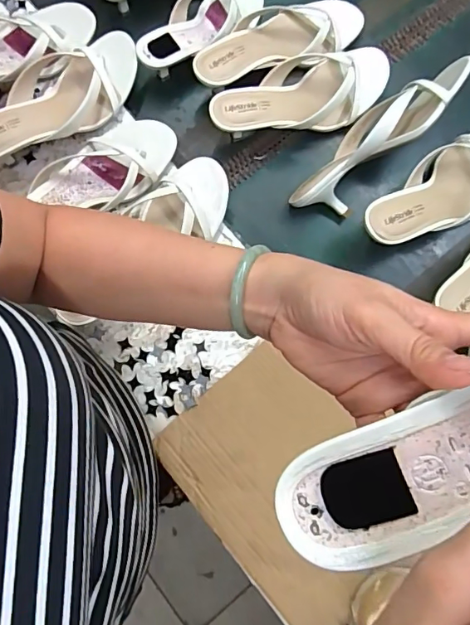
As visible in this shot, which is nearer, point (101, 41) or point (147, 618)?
point (101, 41)

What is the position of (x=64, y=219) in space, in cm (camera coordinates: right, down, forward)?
(-12.5, -6.9, 34.3)

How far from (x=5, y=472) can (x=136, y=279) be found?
151 mm

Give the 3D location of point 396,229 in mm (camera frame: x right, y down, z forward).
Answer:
(183, -98, 568)

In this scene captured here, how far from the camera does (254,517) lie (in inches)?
21.64

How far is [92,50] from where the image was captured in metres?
0.579

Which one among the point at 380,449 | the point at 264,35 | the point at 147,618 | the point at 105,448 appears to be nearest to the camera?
the point at 380,449

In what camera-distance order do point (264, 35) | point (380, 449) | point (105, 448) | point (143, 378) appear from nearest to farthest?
1. point (380, 449)
2. point (105, 448)
3. point (143, 378)
4. point (264, 35)

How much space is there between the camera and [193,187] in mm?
570

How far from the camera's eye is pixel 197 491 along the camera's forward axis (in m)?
0.552

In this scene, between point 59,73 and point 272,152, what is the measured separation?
0.982 feet

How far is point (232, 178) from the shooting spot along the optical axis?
0.632 m

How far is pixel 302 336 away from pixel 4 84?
1.789ft

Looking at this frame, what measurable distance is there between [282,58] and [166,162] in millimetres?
210

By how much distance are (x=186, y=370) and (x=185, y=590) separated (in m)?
0.927

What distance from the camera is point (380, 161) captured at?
0.664 meters

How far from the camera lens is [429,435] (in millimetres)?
234

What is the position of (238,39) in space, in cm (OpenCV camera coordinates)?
(0.3, -35.5, 60.6)

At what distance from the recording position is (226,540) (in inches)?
21.66

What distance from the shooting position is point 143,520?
42.3cm

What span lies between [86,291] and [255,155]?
1.235 ft

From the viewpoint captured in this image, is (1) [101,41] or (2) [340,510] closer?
(2) [340,510]

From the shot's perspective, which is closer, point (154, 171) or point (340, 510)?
point (340, 510)
